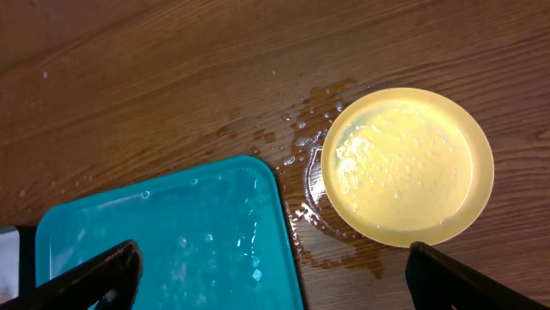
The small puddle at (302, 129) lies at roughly 0.386 meters from the camera.
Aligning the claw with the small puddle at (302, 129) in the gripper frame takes 0.040 meters to the right and 0.059 meters down.
